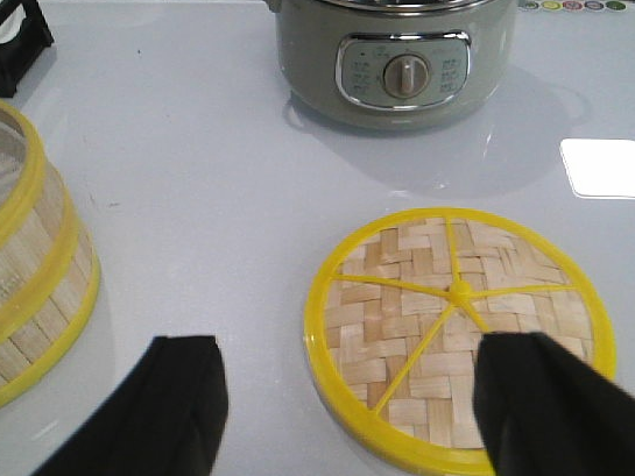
Of the point at [156, 12] and the point at [324, 285], the one with the larger depth is the point at [156, 12].
Of the point at [343, 178] and the point at [56, 187], the one with the larger depth is the point at [343, 178].
Of the point at [515, 464] and the point at [82, 288], the one with the larger depth is the point at [82, 288].
The z-distance from the camera to the point at [545, 310] is 41 centimeters.
